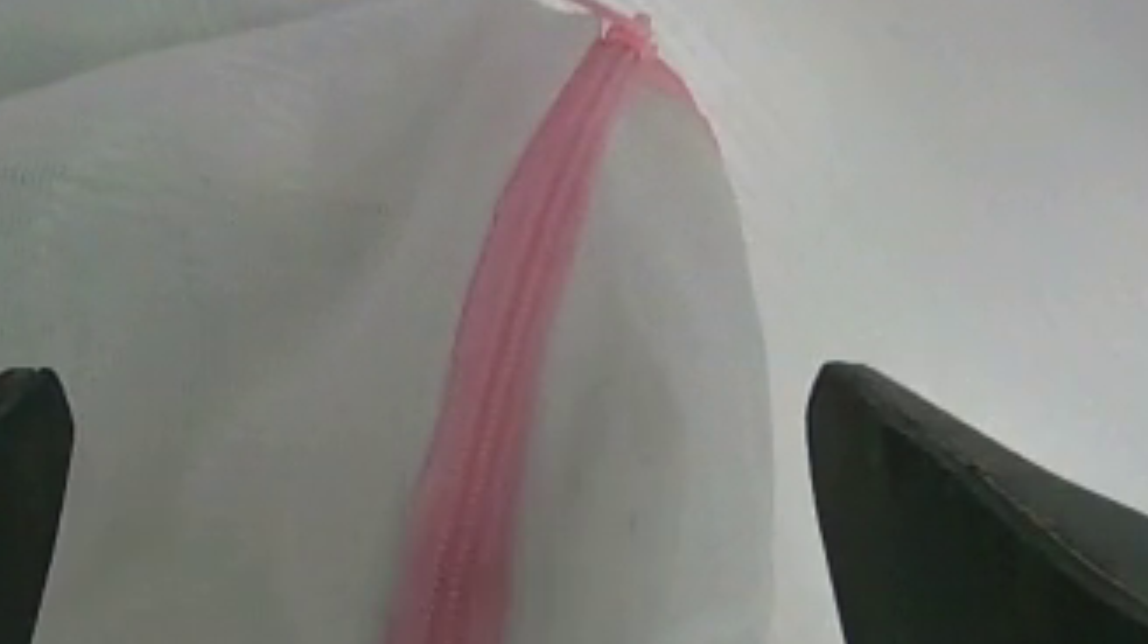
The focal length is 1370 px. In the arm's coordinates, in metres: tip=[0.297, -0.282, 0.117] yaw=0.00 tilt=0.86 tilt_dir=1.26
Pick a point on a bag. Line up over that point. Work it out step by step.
Bag: at (372, 260)
Spot straight below the gripper: (254, 309)
Error right in the picture: about 0.021 m
Error up in the picture: about 0.008 m
Picture right, in the arm's axes = (cos(yaw), sin(yaw)) = (cos(0.00), sin(0.00)) = (1.000, 0.000)
Picture up, in the arm's axes = (-sin(yaw), cos(yaw)) = (0.000, 1.000)
Move = error right * picture right + error up * picture up = 0.021 * (1.000, 0.000) + 0.008 * (0.000, 1.000) = (0.021, 0.008) m
Goal = tip + move = (0.297, -0.282) + (0.021, 0.008) = (0.318, -0.274) m
Length of the move = sqrt(0.021^2 + 0.008^2) = 0.022 m
Lined up before the move (within 0.02 m)? 0.022 >= 0.02, so no
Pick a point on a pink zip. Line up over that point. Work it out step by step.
Pink zip: at (449, 621)
Spot straight below the gripper: (254, 309)
Error right in the picture: about 0.035 m
Error up in the picture: about -0.058 m
Picture right, in the arm's axes = (cos(yaw), sin(yaw)) = (cos(0.00), sin(0.00)) = (1.000, 0.000)
Picture up, in the arm's axes = (-sin(yaw), cos(yaw)) = (0.000, 1.000)
Move = error right * picture right + error up * picture up = 0.035 * (1.000, 0.000) + (-0.058) * (0.000, 1.000) = (0.035, -0.058) m
Goal = tip + move = (0.297, -0.282) + (0.035, -0.058) = (0.332, -0.340) m
Length of the move = sqrt(0.035^2 + (-0.058)^2) = 0.068 m
Lined up before the move (within 0.02 m)? 0.068 >= 0.02, so no
